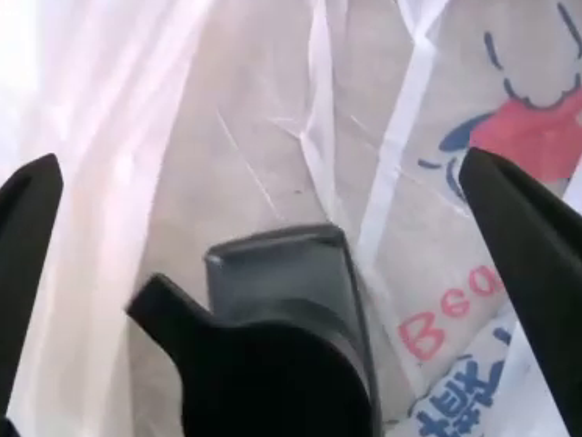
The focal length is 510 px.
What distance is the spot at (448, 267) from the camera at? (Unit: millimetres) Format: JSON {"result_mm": 206}
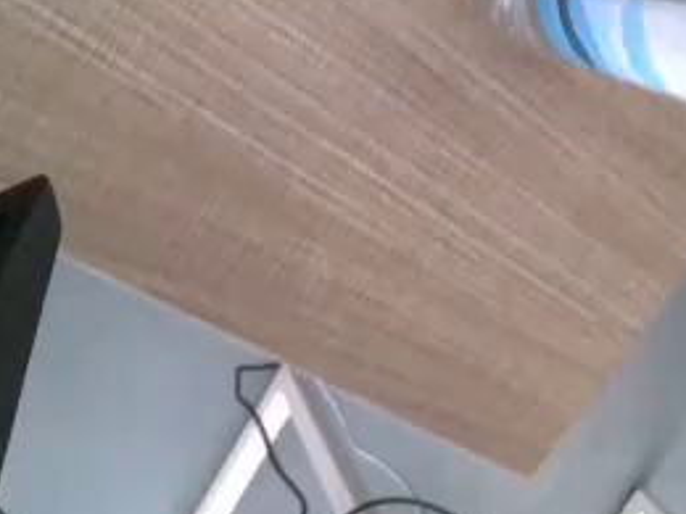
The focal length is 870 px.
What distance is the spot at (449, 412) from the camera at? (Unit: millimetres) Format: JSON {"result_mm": 353}
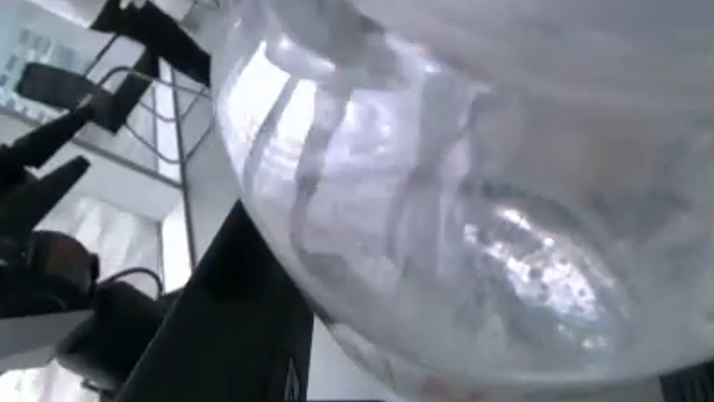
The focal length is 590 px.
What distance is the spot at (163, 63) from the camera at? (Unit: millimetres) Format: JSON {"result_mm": 3286}
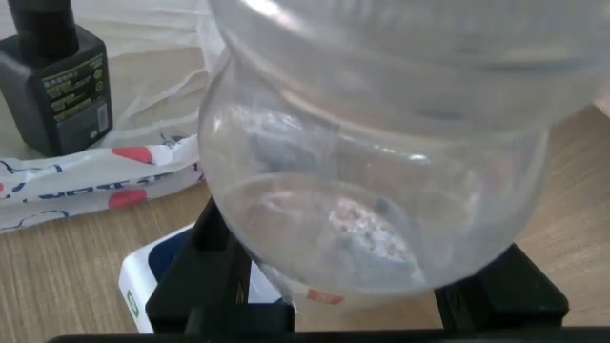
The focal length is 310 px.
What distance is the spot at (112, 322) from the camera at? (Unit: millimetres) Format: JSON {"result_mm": 219}
